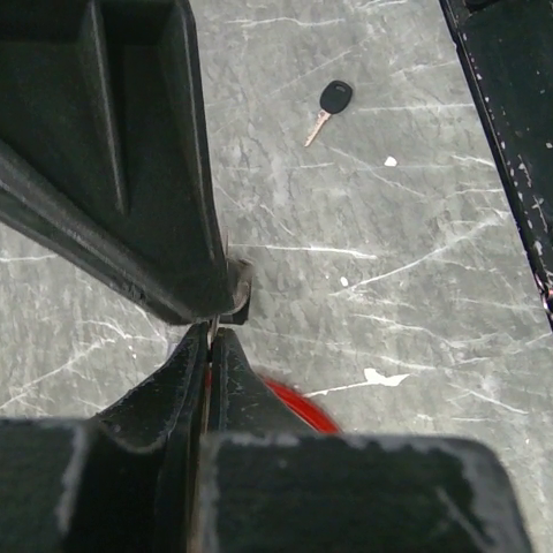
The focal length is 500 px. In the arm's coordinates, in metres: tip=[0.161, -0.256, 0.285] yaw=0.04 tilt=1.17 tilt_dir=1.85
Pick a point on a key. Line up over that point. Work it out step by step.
Key: at (336, 95)
Going straight down, the gripper lands at: (403, 370)
Gap right in the image ≈ -0.040 m
Gap up in the image ≈ 0.242 m
Image right, in the arm's axes = (cos(yaw), sin(yaw)) = (cos(0.04), sin(0.04)) = (0.999, 0.040)
Image up, in the arm's axes = (-sin(yaw), cos(yaw)) = (-0.040, 0.999)
Move = gap right * image right + gap up * image up = -0.040 * (0.999, 0.040) + 0.242 * (-0.040, 0.999) = (-0.050, 0.240) m
Target = tip + move = (0.161, -0.256) + (-0.050, 0.240) = (0.111, -0.016) m
Length of the move = sqrt((-0.050)^2 + 0.240^2) = 0.245 m
Lined up before moving (within 0.02 m)? 0.245 >= 0.02, so no
